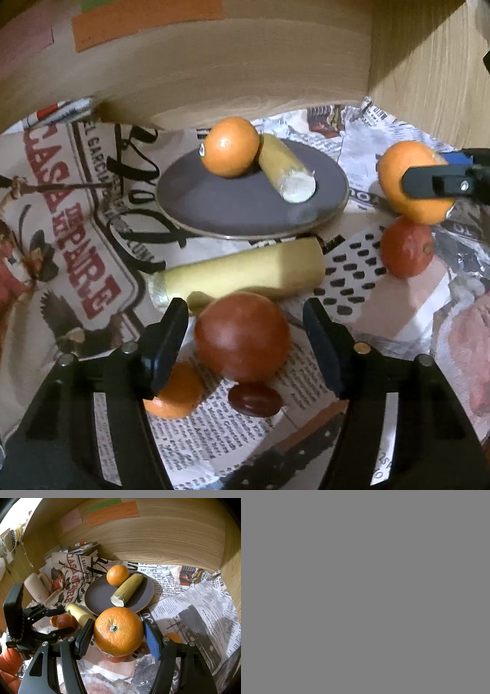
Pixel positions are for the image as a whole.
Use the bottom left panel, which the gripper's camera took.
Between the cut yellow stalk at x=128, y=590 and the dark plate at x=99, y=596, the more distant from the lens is the dark plate.
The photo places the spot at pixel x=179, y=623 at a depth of 164 mm.
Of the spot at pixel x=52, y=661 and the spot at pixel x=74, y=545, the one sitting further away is the spot at pixel x=74, y=545.
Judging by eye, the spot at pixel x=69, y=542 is 387 mm from the camera.
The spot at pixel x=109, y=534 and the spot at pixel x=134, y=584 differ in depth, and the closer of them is the spot at pixel x=134, y=584.
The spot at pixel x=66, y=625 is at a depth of 185 mm.
